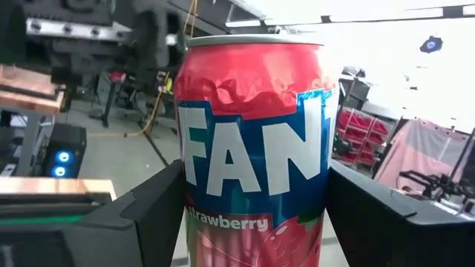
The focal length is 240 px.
* **gripper line-up move for the can at 256,96:** 0.4 cm to the left, 4.0 cm up
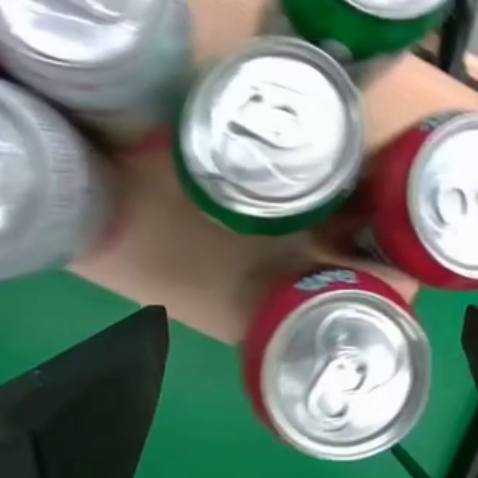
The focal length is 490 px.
* **gripper line-up move for the red can at 460,190:** 4.6 cm to the right, 1.9 cm up
